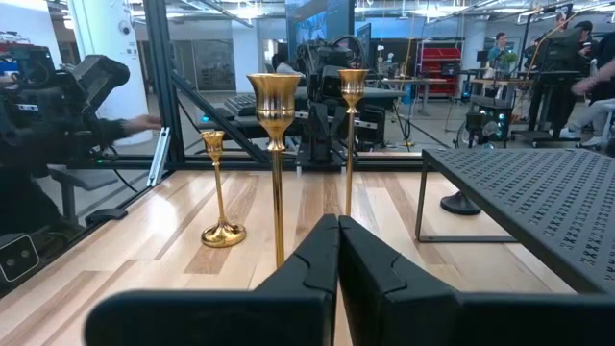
In camera coordinates, the point at 510,45 has a depth of 383.9 cm.
Measured point to point, the point at 414,274 and the point at 421,15 are 468.9 cm apart.
The distance between the lens and the point at 421,15 is 401.3 cm.
Between the point at 388,159 and the point at 122,246, the more distant from the lens is the point at 388,159.
The point at 218,116 appears at a camera distance of 71.9 cm.
